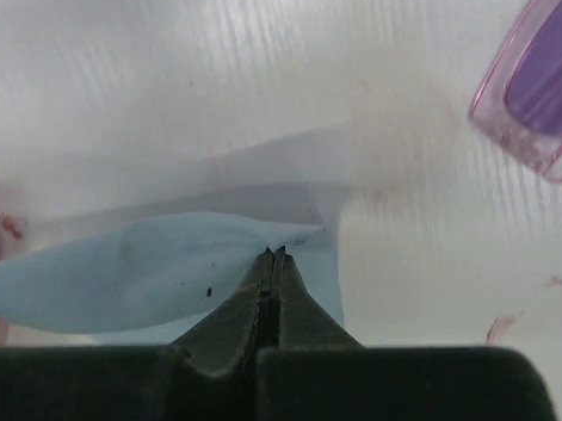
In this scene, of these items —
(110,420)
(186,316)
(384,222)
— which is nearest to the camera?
(110,420)

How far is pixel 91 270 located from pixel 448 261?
0.13m

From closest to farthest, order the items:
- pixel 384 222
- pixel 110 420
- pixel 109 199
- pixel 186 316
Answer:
pixel 110 420
pixel 186 316
pixel 384 222
pixel 109 199

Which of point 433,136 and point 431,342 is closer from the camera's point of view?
point 433,136

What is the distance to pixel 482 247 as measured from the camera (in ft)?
0.59

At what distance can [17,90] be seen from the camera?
0.667 ft

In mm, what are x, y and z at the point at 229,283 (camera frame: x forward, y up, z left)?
(155, -24, 17)

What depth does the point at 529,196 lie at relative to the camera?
0.548 ft

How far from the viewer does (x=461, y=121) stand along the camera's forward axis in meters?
0.16

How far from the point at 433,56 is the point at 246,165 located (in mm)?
81

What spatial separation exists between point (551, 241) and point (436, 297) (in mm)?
49

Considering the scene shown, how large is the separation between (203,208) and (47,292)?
0.230 ft

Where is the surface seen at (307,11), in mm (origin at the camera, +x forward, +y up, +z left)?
(162, 70, -9)

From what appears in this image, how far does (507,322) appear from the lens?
0.19 meters

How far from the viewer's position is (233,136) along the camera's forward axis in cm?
18.7

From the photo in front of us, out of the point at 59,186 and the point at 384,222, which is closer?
the point at 384,222

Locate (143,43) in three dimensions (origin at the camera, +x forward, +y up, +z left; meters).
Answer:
(0.181, 0.065, 0.053)

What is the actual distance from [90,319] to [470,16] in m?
0.16

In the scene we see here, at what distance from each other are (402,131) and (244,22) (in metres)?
0.07

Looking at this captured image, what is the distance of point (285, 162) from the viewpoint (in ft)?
0.61

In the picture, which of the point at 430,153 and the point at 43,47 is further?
the point at 43,47

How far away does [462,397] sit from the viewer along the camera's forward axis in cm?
3.2

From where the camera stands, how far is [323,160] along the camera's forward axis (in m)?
0.18
